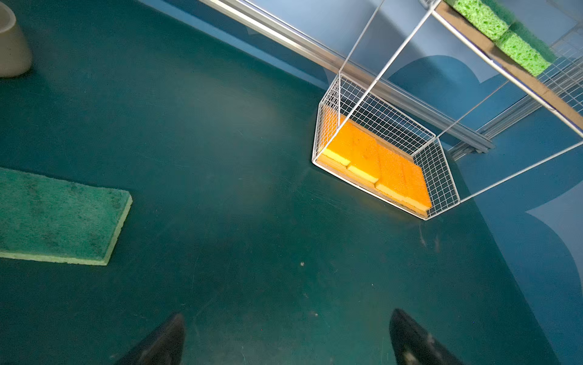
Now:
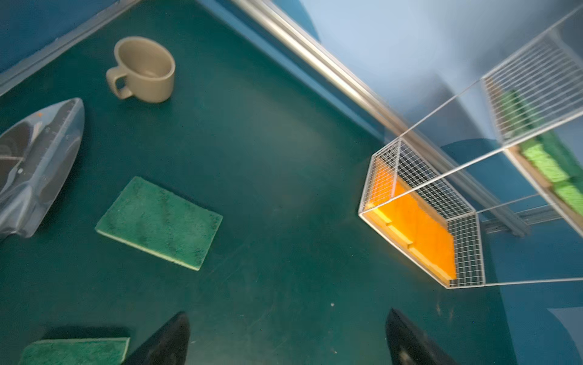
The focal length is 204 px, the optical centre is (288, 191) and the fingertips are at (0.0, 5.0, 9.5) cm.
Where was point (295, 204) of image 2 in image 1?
[234, 166]
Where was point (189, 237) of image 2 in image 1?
[79, 224]
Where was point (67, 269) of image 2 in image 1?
out of view
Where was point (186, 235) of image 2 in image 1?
[74, 223]
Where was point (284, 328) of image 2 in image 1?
[245, 305]
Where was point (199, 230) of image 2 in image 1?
[94, 213]
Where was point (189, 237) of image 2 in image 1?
[78, 225]
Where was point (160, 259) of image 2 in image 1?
[41, 263]
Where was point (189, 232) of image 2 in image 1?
[78, 218]
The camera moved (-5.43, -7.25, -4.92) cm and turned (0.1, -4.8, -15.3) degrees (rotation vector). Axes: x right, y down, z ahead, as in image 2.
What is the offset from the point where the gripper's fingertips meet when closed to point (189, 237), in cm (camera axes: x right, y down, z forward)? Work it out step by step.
Match in image 1: (79, 224)
Lens distortion: small
With the camera's turn undone = (79, 224) rotated by (-0.1, 4.8, 15.3) degrees = (110, 172)
Disparity in x = 110 - 189 = -79 px
Pixels from centre = 110 - 288 = -178 px
Depth = (focal length * move right - pixels from centre * move ahead) / disparity = (204 * (-5.43) - (-178) * (-4.92)) / (-79) = (-1107.72 - 875.76) / (-79) = -1983.48 / (-79) = 25.1 cm
Right of the camera ≈ -12.2 cm
Down from the camera ≈ 5.3 cm
From the fingertips = (right, down, depth) - fingertips = (-12.2, 5.3, 25.1) - (0.0, 5.0, 9.5) = (-12.2, 0.3, 15.6) cm
Between the fingers? no
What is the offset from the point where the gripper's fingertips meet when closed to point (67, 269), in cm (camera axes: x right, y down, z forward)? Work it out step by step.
Match in image 1: out of view, so can't triangulate
Estimated depth ≈ 20.6 cm
Right of the camera ≈ -22.5 cm
Down from the camera ≈ 7.3 cm
From the fingertips = (right, down, depth) - fingertips = (-22.5, 7.3, 20.6) - (0.0, 5.0, 9.5) = (-22.5, 2.3, 11.1) cm
Between the fingers? no
